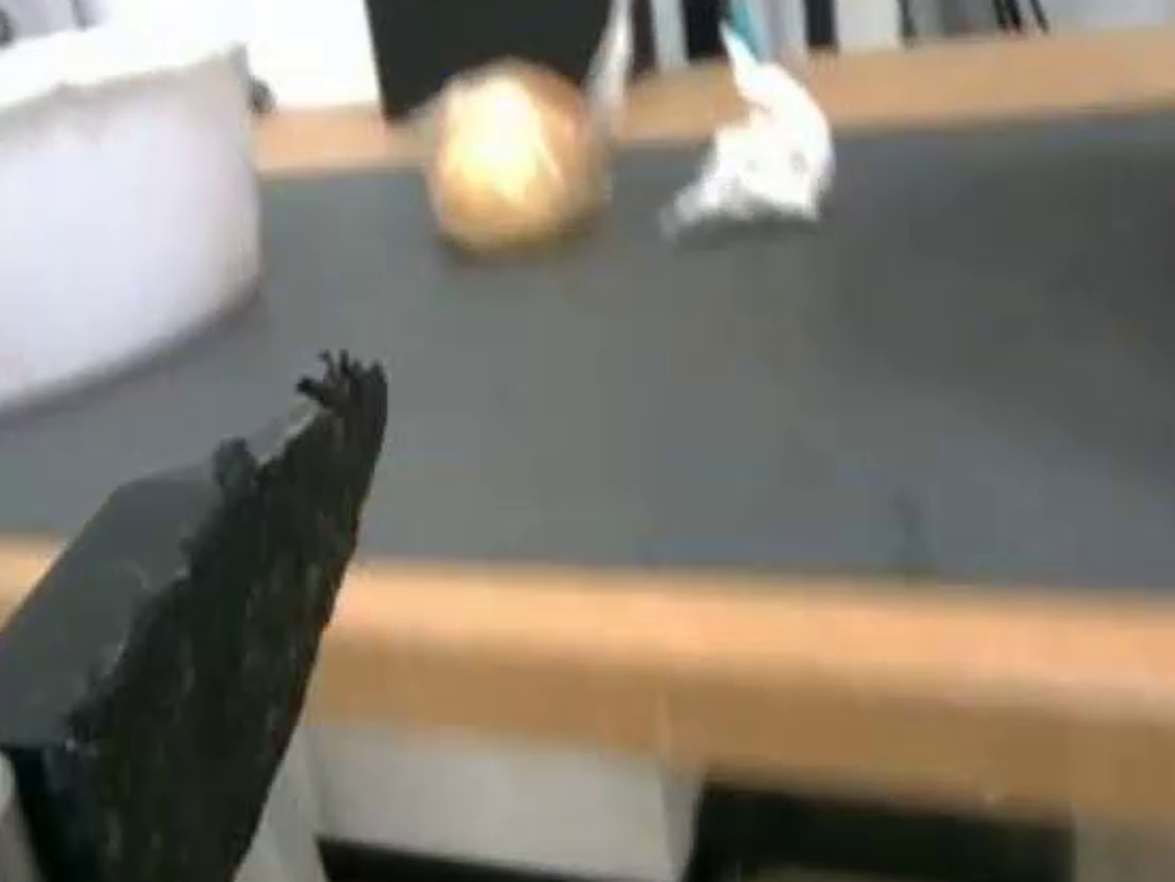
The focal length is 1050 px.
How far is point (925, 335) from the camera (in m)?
0.386
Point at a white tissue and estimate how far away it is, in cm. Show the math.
Location: (773, 157)
Endpoints: (715, 135), (831, 172)
Size in pixels = sqrt((831 - 715)^2 + (172 - 135)^2) = 122 px
True size ≈ 5.7 cm
Distance from the camera = focal length * true size / size in pixels = 1050 * 5.7 / 122 = 49.1 cm
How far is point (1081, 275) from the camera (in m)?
0.408
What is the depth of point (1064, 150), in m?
0.534
